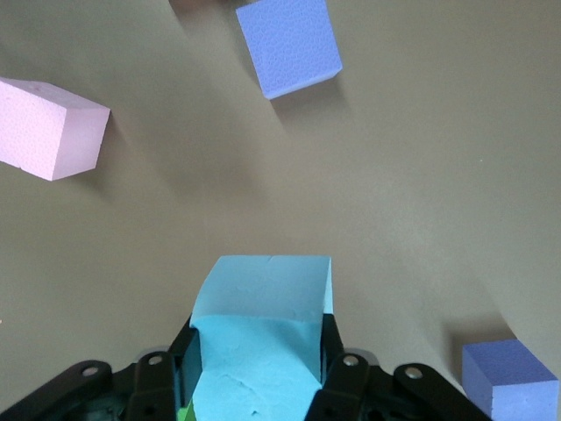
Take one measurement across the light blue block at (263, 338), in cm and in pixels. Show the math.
True size ≈ 4.8 cm
Endpoints: (200, 338), (320, 338)
Size in the image = 320 − 200 = 120 px
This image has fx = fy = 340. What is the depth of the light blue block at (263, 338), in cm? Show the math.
Depth = focal length × true size / size in the image = 340 × 4.8 / 120 = 13.6 cm
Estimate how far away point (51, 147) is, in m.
0.259
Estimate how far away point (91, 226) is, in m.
0.344
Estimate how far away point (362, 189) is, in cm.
32.5
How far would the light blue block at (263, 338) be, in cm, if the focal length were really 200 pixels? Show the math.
Depth = focal length × true size / size in the image = 200 × 4.8 / 120 = 8.0 cm
